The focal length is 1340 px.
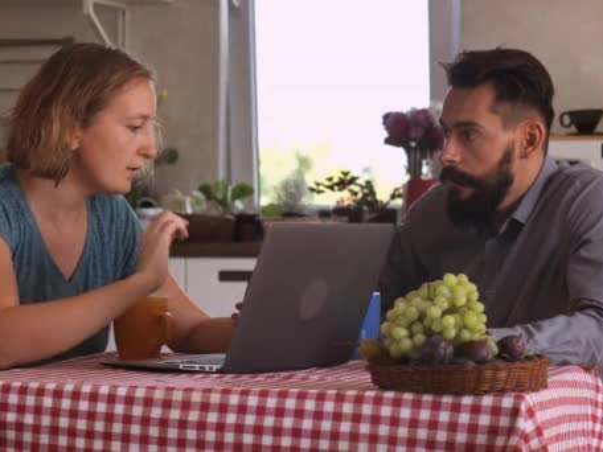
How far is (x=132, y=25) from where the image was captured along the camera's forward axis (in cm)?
469

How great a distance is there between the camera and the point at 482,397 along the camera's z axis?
1402 mm

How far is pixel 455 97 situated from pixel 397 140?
5.81 ft

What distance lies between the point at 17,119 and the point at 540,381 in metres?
1.09

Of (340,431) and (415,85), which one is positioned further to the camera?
(415,85)

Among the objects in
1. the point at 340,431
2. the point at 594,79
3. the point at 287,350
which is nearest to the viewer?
the point at 340,431

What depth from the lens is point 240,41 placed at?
4.75m

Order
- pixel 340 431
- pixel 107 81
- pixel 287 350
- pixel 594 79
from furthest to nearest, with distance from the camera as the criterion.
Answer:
1. pixel 594 79
2. pixel 107 81
3. pixel 287 350
4. pixel 340 431

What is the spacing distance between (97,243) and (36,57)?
2611 millimetres

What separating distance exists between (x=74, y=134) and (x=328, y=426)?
88cm

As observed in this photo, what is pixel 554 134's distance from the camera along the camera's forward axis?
13.7 feet

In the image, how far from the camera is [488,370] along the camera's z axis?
4.63 ft

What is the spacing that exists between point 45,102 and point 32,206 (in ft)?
0.56

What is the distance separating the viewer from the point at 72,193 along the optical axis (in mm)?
2203

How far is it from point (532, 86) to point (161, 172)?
2575 millimetres

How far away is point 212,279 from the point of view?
13.3 ft

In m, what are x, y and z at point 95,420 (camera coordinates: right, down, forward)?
(-0.24, 0.22, 1.53)

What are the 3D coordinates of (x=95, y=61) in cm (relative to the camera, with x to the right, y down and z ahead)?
(-33, -27, 217)

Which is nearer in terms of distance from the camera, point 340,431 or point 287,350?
point 340,431

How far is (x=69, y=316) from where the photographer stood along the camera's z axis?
1890mm

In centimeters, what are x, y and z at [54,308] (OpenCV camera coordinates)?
(-35, 12, 189)

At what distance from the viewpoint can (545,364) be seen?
147cm

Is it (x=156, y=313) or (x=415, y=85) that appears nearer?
(x=156, y=313)
